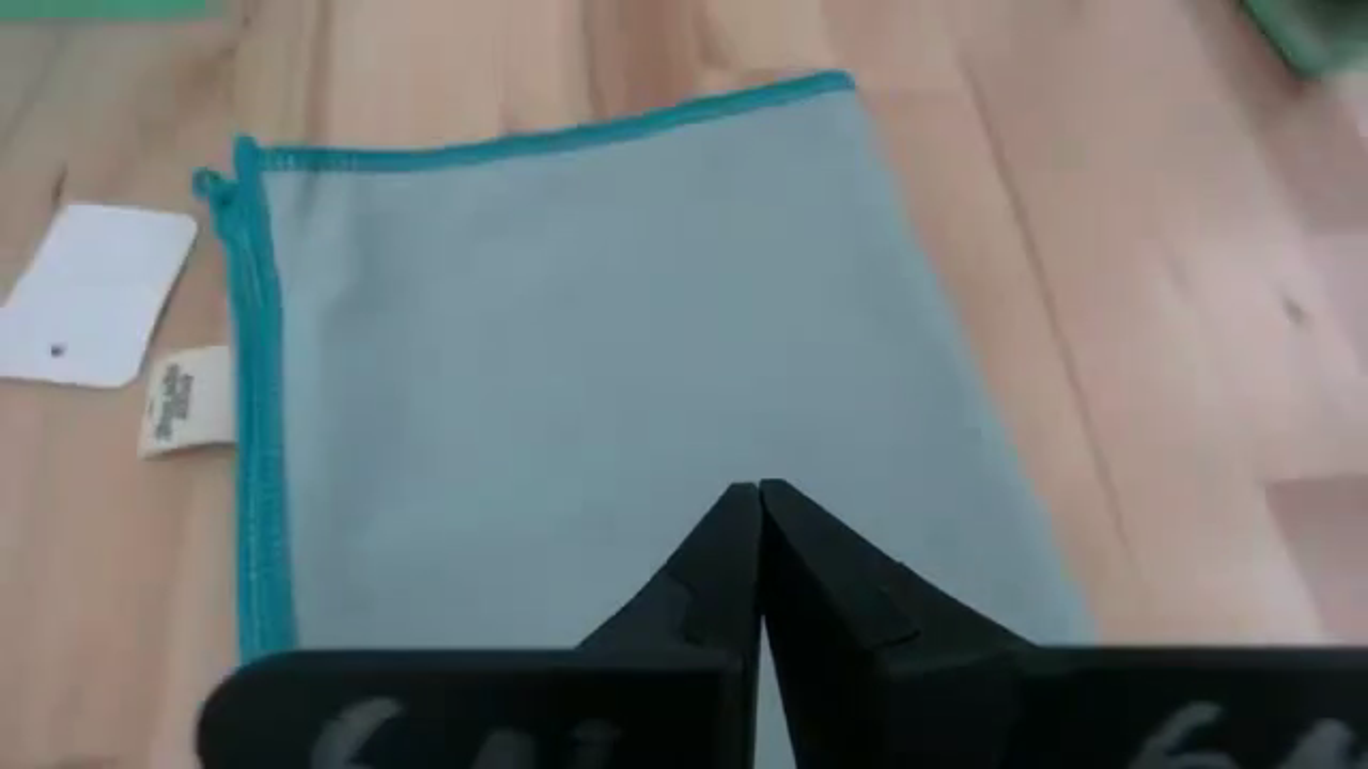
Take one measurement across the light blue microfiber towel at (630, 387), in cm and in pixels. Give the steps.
True span ≈ 18.1 cm
Endpoints: (240, 425), (969, 355)
Span in the image = √((969 - 240)² + (425 - 355)²) = 732 px
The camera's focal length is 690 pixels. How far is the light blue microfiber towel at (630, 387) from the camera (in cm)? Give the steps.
Distance from the camera = focal length · true span / span in the image = 690 · 18.1 / 732 = 17.1 cm
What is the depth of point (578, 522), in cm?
15.8
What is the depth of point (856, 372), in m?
0.178
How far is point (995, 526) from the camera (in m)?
0.167
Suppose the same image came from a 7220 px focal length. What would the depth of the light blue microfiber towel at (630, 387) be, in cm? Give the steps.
Distance from the camera = focal length · true span / span in the image = 7220 · 18.1 / 732 = 178.5 cm
